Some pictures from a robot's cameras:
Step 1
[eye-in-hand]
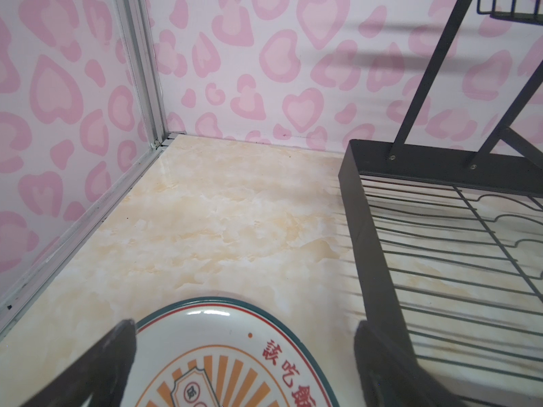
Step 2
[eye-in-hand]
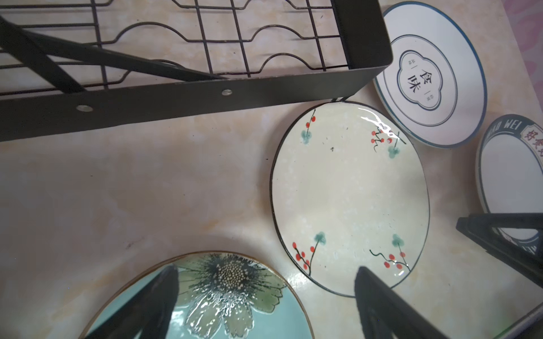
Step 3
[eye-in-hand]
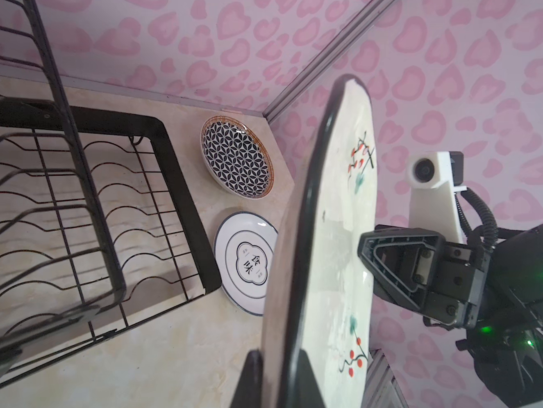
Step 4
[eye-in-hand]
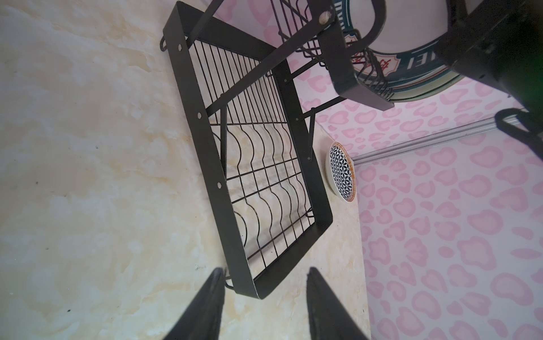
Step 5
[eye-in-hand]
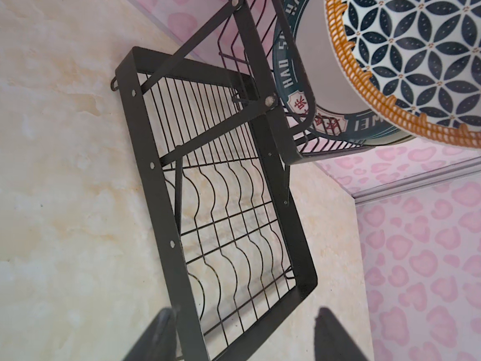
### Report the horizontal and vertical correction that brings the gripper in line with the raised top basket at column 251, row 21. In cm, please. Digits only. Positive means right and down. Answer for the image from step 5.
[+1, -8]

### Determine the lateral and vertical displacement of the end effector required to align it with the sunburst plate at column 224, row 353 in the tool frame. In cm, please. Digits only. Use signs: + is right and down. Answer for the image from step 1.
[-1, +9]

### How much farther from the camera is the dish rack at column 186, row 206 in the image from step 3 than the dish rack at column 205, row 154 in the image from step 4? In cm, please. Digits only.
17

